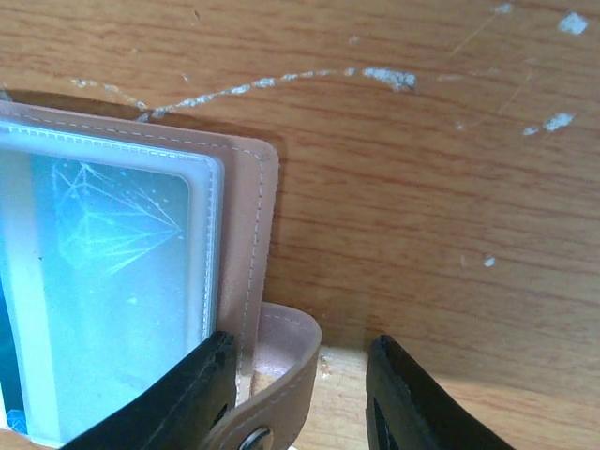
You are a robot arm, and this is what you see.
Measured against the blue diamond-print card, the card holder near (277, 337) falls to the right in the image.
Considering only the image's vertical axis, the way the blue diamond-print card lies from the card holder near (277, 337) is up.
